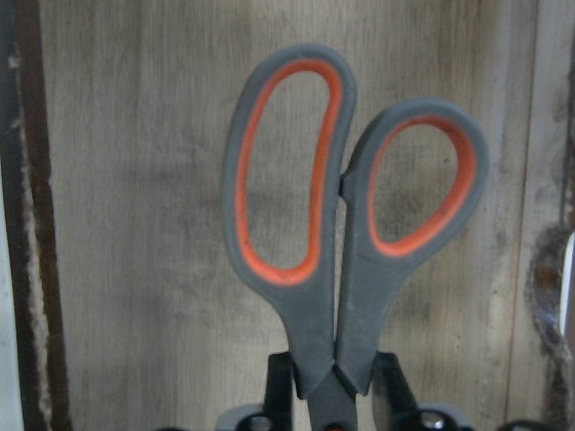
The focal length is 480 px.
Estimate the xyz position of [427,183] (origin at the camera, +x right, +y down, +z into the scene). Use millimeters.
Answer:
(64, -15, 217)

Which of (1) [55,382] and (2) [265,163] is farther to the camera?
(2) [265,163]

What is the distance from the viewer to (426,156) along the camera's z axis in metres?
0.215

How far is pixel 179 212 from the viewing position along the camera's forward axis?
228 millimetres

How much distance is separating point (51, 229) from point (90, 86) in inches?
3.75

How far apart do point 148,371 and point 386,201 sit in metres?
0.144

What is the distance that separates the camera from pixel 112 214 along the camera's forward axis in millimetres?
231

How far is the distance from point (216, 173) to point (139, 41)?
70 mm

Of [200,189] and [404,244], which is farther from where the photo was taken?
[200,189]

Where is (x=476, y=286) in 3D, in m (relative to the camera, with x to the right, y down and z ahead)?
(0.079, 0.030, 0.197)

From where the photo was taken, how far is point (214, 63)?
0.218 metres

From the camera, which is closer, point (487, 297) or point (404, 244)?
point (404, 244)

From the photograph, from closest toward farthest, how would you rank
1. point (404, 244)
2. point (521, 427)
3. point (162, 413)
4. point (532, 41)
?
point (521, 427), point (404, 244), point (532, 41), point (162, 413)

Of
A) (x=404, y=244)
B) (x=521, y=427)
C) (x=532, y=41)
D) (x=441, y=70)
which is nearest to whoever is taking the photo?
(x=521, y=427)

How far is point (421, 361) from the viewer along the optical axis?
0.744ft

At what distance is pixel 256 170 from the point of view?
0.222m

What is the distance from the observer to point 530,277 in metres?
0.171

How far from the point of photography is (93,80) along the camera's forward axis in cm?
22.4

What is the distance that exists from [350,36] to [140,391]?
19.9cm

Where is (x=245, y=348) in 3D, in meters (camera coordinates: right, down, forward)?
(-0.020, 0.065, 0.234)

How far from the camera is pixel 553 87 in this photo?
156 mm

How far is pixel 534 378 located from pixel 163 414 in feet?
0.566

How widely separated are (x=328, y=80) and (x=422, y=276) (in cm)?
12.2
